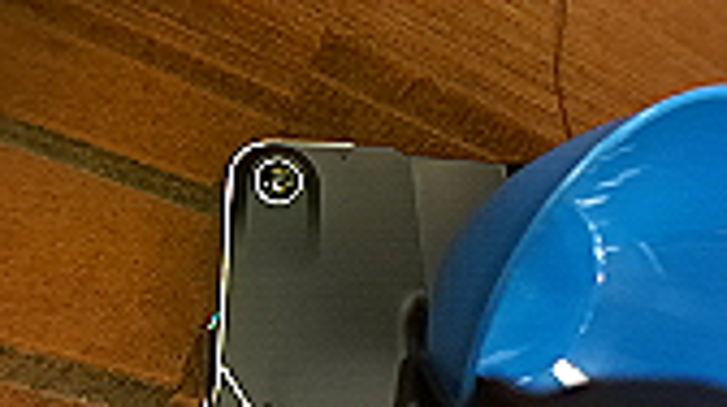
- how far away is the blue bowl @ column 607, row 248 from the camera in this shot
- 181 millimeters from the camera.
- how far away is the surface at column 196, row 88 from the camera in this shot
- 723 millimeters from the camera.
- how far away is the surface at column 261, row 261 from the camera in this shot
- 449 millimeters from the camera.
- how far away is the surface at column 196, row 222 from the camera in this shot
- 681 millimeters from the camera.
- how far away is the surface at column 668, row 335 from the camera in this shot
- 170 millimeters from the camera.
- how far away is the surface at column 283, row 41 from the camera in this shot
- 793 millimeters from the camera.
